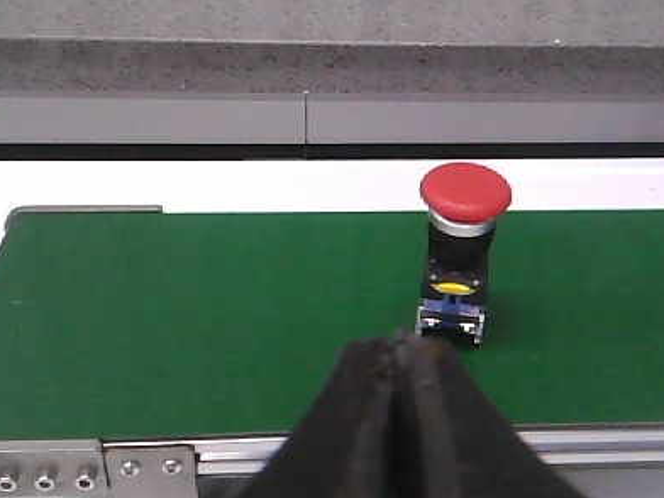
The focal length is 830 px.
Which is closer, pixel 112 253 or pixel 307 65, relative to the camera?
pixel 112 253

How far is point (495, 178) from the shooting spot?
0.342 metres

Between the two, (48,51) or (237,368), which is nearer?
(237,368)

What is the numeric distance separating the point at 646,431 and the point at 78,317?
24.9 centimetres

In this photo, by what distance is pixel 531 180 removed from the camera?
59.1cm

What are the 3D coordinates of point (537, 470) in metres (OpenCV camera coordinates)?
(0.020, 0.021, 0.081)

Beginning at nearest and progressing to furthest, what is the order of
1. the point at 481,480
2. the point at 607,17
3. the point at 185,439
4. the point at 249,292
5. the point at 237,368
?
1. the point at 481,480
2. the point at 185,439
3. the point at 237,368
4. the point at 249,292
5. the point at 607,17

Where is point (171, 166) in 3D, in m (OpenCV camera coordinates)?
(-0.114, -0.059, 0.603)

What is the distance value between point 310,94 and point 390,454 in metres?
0.506

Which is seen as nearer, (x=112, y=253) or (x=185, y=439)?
(x=185, y=439)

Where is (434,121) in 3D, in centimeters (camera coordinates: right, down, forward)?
(7.6, -9.5, 60.7)

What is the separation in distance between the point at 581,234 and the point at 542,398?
0.412 feet

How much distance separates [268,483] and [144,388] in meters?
0.281

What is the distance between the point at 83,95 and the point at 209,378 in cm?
30.8

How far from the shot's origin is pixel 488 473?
80mm

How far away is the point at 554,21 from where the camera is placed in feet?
1.936

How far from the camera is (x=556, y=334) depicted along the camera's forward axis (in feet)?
1.235

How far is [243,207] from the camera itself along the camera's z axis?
56.4 cm

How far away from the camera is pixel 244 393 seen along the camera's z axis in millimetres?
348

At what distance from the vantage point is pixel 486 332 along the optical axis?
0.377m

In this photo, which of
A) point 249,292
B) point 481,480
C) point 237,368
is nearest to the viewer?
point 481,480

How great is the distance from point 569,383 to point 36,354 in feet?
0.743

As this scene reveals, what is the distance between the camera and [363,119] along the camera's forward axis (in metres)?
0.606
